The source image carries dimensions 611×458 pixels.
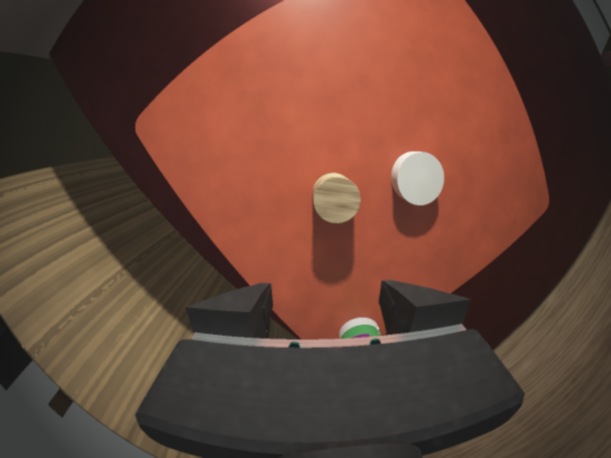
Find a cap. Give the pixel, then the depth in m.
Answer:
(417, 177), 0.237 m

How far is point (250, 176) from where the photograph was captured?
0.844ft

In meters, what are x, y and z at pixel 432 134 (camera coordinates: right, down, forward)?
(0.148, -0.110, 0.240)

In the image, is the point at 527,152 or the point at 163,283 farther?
the point at 163,283

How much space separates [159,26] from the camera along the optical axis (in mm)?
191

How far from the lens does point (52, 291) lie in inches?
11.10

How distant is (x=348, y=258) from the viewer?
11.34 inches

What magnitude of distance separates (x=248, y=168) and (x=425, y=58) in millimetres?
247

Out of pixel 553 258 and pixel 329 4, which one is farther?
pixel 553 258

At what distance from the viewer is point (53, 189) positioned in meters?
0.392

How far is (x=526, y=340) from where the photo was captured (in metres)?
0.326

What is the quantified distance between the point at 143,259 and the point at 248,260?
0.488 m

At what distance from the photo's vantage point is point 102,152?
1012 mm

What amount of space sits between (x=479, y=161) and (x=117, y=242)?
0.801 meters

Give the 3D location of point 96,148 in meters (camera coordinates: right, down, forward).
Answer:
(-1.237, -0.478, 1.002)

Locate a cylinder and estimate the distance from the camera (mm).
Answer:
[336, 197], 227 mm

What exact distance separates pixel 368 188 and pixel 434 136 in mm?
103

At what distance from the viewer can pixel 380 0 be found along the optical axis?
7.32 inches

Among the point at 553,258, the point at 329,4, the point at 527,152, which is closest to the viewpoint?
the point at 329,4
